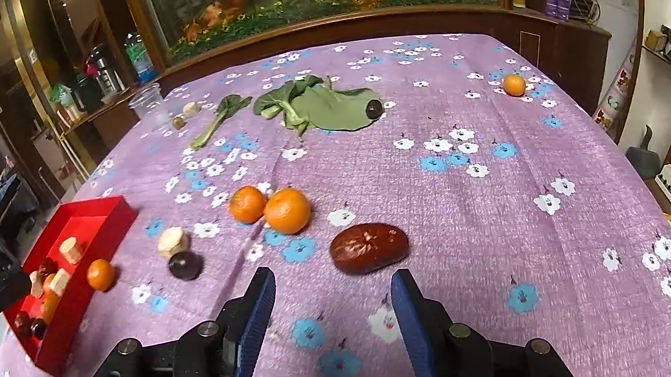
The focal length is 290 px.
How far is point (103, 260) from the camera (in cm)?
22.2
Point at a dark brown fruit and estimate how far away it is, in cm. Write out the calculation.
Pixel: (365, 247)
Opposite edges: (332, 259), (405, 233)
Size in pixels = √((405 − 332)² + (259 − 233)²) = 77 px
Real size ≈ 5.0 cm
Distance from the camera = focal length × real size / size in pixels = 290 × 5.0 / 77 = 18.8 cm
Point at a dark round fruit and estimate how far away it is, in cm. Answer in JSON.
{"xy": [185, 264], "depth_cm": 20.4}
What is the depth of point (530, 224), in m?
0.177
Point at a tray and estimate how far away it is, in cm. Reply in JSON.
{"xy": [102, 224], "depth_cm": 24.6}
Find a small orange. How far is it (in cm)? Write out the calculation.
Pixel: (288, 209)
Opposite edges: (271, 228), (303, 196)
Size in pixels = √((303 − 271)² + (228 − 196)²) = 45 px
Real size ≈ 3.4 cm
Distance from the camera = focal length × real size / size in pixels = 290 × 3.4 / 45 = 21.9 cm
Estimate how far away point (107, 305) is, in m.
0.205
